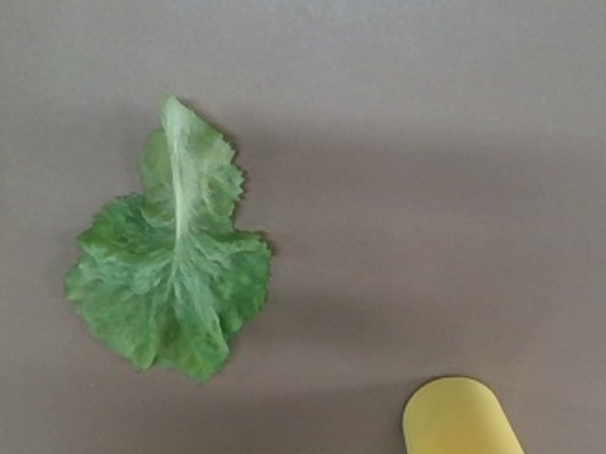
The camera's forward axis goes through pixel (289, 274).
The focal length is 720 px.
What are the camera-frame x, y, z coordinates of the leaf, in cm? The axes are x forward, y left, z up. (43.5, 7.4, -0.4)
